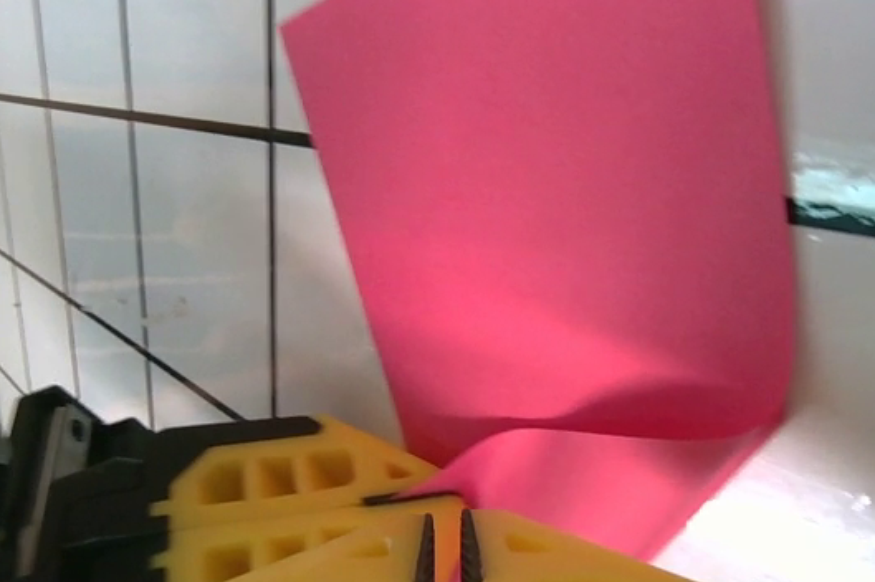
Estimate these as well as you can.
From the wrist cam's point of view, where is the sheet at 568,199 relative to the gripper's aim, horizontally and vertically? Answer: 0.9 inches to the right, then 1.4 inches up
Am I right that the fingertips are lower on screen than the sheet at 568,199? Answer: yes
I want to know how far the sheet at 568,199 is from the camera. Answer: 4.9 inches
